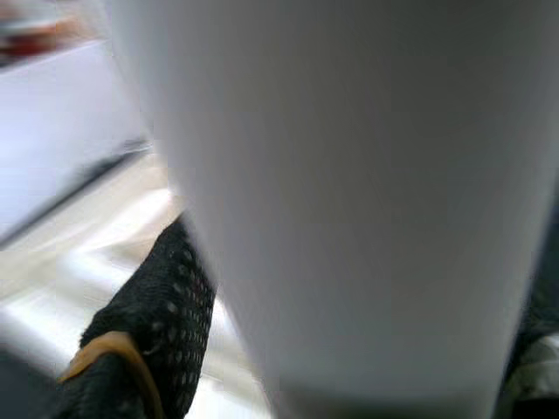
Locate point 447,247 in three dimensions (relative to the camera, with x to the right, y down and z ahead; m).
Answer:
(0.024, 0.006, 0.050)

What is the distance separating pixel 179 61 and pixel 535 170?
51 mm

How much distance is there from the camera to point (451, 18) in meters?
0.037

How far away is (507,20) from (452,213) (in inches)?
0.91

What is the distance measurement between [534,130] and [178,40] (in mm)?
47

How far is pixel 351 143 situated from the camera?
43 millimetres

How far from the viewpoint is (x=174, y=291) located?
0.062 meters

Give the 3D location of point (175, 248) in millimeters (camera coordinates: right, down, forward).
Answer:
(-20, 8, 69)

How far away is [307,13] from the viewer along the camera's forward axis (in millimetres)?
38

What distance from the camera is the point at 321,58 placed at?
40mm

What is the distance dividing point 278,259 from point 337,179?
16 millimetres

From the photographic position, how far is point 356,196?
0.152ft

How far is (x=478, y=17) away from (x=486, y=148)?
15 mm

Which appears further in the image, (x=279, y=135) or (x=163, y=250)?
(x=163, y=250)

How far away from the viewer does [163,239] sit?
0.074 m

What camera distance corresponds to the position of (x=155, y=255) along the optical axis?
0.069m

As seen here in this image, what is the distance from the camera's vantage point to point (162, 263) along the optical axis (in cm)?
6.5

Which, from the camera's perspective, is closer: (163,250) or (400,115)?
(400,115)

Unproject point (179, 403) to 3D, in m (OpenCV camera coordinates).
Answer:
(-0.017, 0.034, 0.061)

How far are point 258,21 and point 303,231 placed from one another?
0.027 m

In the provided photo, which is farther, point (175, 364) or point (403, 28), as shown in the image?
point (175, 364)
